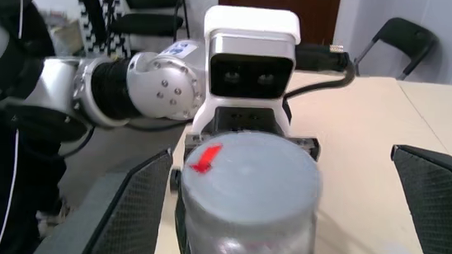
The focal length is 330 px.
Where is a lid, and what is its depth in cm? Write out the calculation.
Location: (261, 181)
Opposite edges: (182, 179), (320, 179)
Apparent size = 320 − 182 = 138 px
Physical size ≈ 4.4 cm
Distance = focal length × physical size / apparent size = 330 × 4.4 / 138 = 10.5 cm
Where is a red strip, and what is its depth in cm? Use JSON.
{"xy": [209, 153], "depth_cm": 10.9}
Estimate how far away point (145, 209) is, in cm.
8.1
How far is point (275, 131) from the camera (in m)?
0.178
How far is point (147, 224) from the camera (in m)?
0.081
